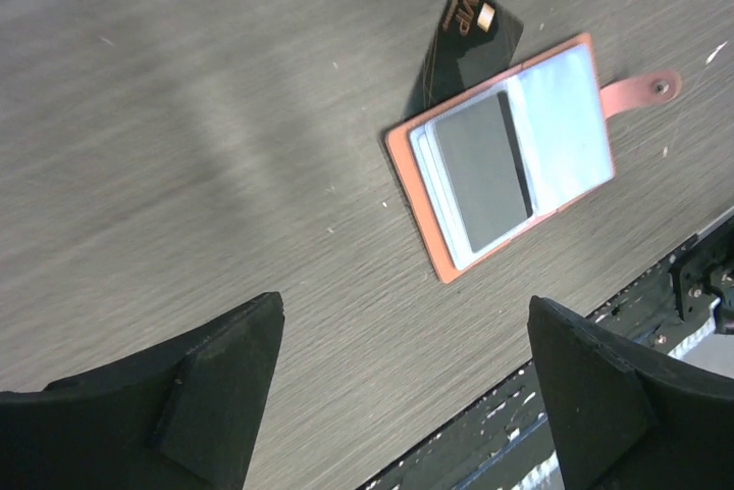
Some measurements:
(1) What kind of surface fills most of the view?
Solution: It is a greyish surface with a wood-grain look and a few small pale chips or specks.
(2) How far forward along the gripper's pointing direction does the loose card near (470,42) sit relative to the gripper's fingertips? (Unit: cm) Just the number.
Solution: 17.0
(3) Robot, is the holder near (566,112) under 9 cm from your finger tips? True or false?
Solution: False.
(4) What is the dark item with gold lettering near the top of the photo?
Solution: A black VIP card
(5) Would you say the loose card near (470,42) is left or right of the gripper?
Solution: right
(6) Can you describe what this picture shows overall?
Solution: An open card holder with clear sleeves lies on a greyish wood-grain surface, with a black card poking out beside it. Two dark gripper fingers reach in from the bottom of the view. Part of a dark, scuffed edge with metal hardware shows at the lower right.
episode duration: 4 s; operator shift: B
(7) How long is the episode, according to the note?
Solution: The episode lasts 4 s.
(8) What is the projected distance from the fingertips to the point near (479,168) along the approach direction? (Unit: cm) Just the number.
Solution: 12.5
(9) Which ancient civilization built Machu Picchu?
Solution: Machu Picchu was built by the Inca.
